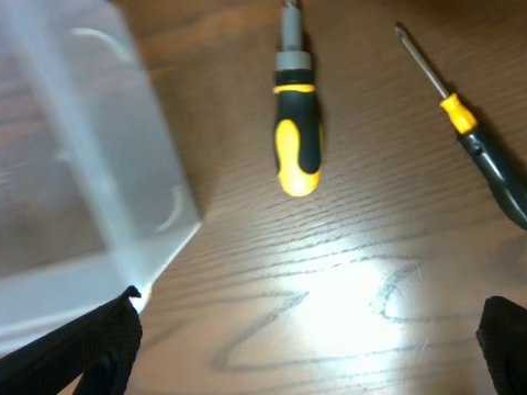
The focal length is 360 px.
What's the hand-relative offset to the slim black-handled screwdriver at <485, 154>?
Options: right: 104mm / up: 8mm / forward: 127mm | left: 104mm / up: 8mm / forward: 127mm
right: 104mm / up: 8mm / forward: 127mm
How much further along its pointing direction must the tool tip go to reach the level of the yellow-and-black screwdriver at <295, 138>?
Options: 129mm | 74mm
129mm
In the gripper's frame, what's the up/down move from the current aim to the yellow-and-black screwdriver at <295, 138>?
up: 16mm
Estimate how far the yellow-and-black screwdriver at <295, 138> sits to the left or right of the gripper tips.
left: 7mm
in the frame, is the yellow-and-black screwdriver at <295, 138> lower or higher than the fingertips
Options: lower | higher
higher
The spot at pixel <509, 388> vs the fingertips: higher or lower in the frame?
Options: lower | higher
lower
